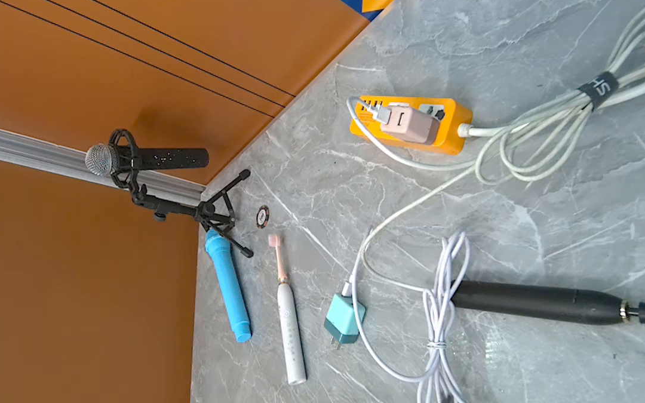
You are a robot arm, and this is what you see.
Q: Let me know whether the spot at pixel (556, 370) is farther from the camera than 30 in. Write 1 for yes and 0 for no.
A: 0
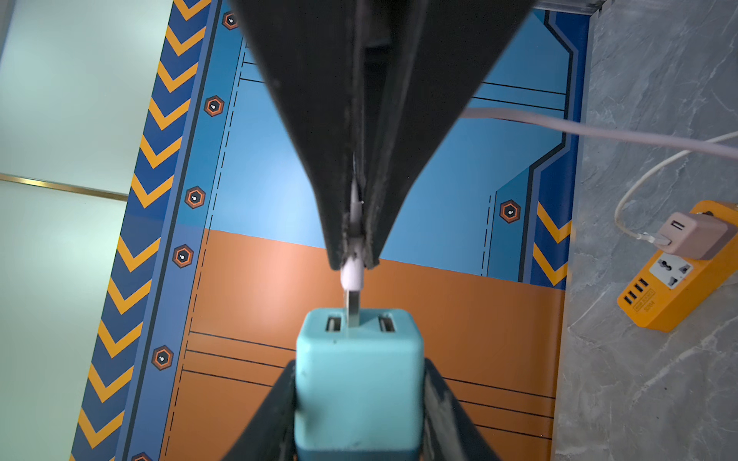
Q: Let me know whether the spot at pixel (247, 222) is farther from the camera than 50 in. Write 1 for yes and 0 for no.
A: 0
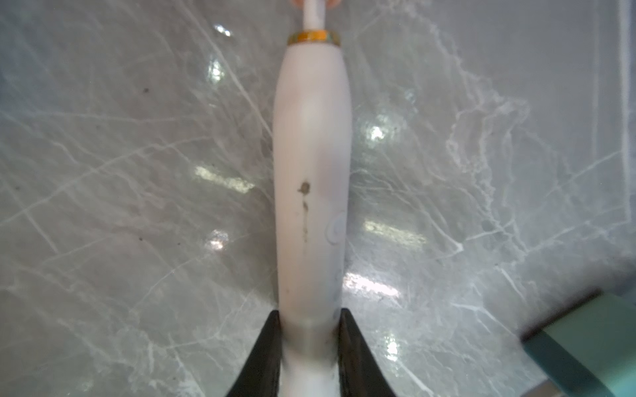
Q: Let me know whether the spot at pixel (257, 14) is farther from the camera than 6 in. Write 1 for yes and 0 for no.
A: 0
